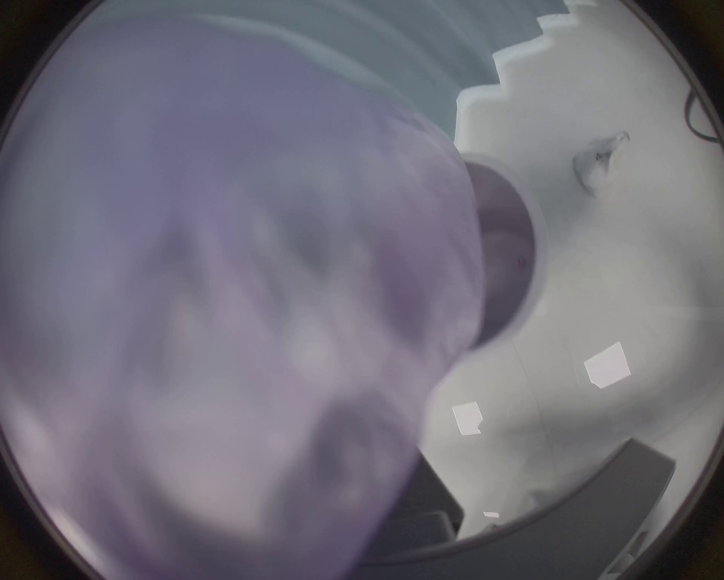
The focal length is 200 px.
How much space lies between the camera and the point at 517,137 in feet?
0.834
